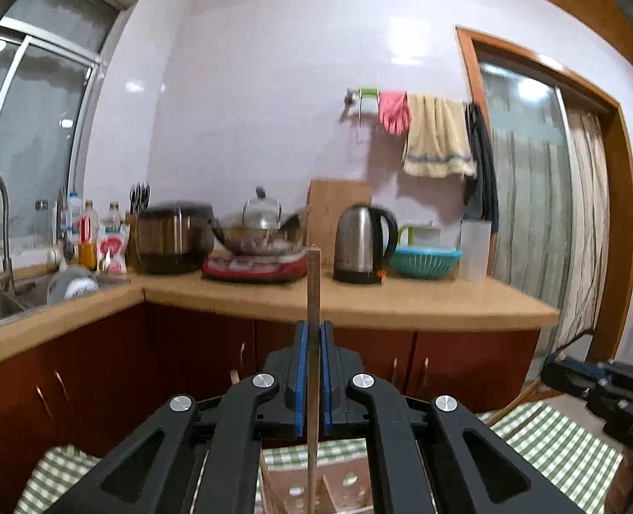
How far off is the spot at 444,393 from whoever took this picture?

52.8 centimeters

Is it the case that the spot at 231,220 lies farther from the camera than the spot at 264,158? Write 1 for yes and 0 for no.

0

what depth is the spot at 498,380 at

50.3 centimeters

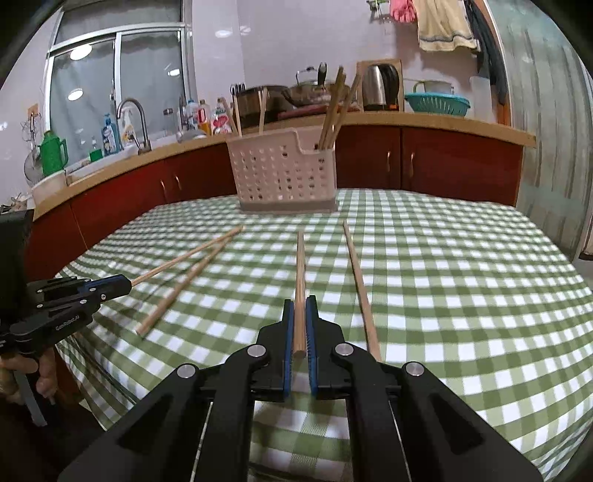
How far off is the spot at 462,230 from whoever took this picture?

27.1 centimeters

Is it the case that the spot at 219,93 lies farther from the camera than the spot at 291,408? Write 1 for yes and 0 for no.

1

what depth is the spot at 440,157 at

49.3 centimeters

